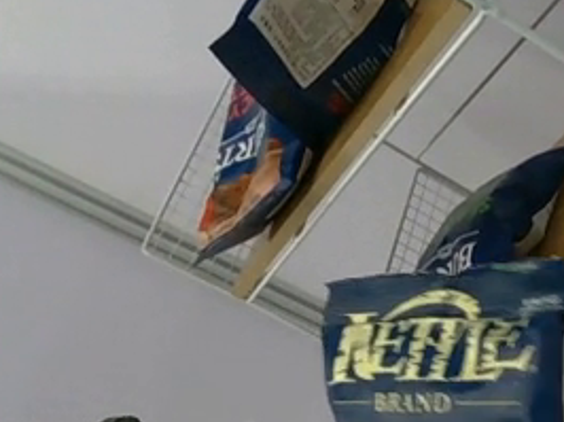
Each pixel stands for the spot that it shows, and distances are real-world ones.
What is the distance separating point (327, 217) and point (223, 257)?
0.180m

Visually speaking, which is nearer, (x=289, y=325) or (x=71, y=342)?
(x=71, y=342)

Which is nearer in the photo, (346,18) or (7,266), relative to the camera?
(346,18)

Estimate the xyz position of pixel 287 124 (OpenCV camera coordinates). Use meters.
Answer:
(0.004, -0.044, 0.443)

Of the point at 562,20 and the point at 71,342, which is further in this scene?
the point at 71,342

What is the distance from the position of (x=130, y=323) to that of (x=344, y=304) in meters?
0.680

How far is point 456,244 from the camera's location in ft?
1.752

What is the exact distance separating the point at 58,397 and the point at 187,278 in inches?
9.04

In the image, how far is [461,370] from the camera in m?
0.344

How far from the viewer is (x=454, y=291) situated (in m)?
0.364

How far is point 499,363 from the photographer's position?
334 mm

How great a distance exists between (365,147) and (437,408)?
138 millimetres

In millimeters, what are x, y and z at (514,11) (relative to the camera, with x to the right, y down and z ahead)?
(198, -168, 714)

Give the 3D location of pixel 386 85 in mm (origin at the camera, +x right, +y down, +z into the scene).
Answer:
(51, -59, 408)

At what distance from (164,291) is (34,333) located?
0.168 meters

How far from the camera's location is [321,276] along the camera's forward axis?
1.088m

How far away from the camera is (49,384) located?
973 mm

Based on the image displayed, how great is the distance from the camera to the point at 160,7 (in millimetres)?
843

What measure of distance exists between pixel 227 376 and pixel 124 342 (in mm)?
134

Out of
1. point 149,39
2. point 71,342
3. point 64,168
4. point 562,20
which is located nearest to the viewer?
point 562,20

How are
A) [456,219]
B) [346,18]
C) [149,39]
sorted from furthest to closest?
[149,39], [456,219], [346,18]

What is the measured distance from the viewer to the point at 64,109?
3.268 feet

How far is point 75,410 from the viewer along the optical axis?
3.171ft
